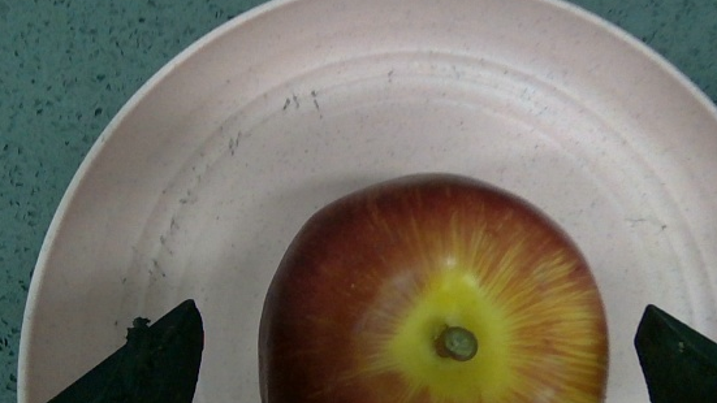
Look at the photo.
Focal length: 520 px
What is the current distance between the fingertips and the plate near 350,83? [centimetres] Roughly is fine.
~10 centimetres.
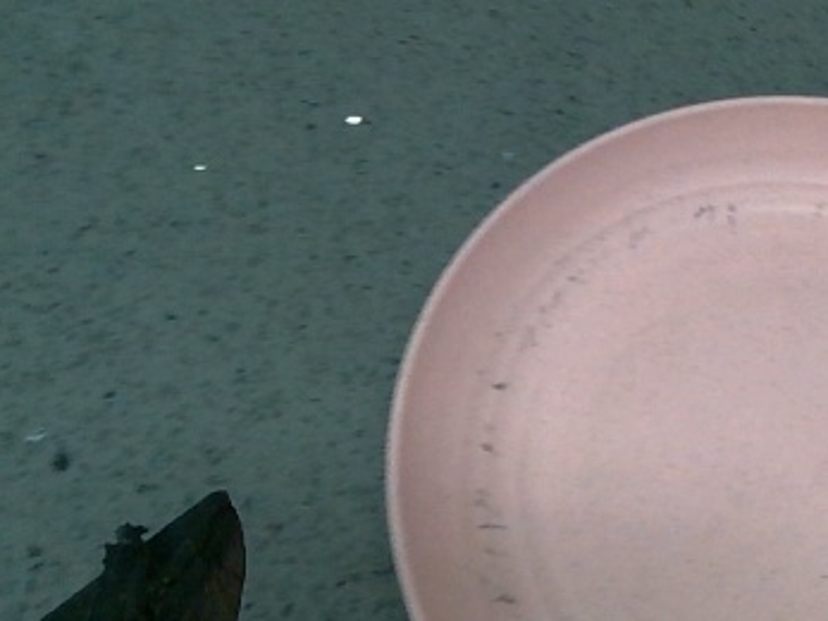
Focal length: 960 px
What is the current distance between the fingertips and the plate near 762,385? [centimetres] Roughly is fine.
~17 centimetres.
